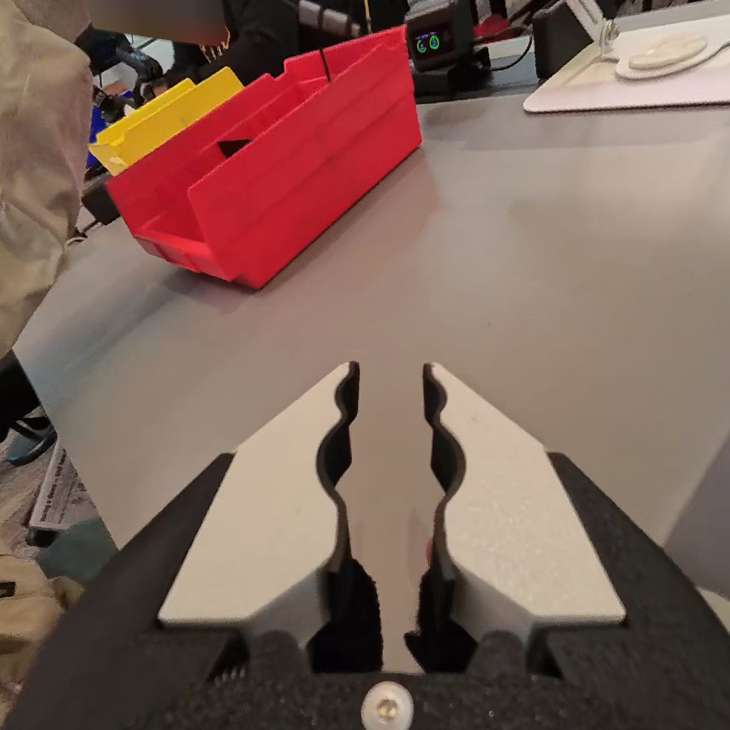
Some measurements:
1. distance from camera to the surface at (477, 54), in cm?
59.0 cm
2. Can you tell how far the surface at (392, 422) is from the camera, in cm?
25.2 cm
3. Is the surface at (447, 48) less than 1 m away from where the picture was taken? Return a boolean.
true
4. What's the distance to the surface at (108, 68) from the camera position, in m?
3.160 m
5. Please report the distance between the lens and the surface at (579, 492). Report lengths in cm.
7.9 cm
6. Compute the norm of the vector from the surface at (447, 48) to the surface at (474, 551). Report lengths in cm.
67.0 cm
